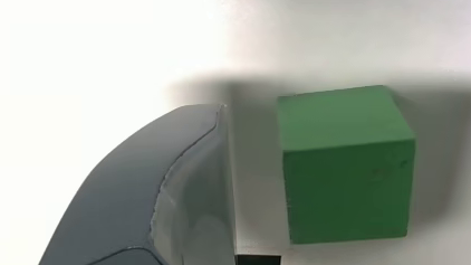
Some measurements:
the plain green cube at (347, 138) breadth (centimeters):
3.9
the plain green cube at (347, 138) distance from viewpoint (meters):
0.133
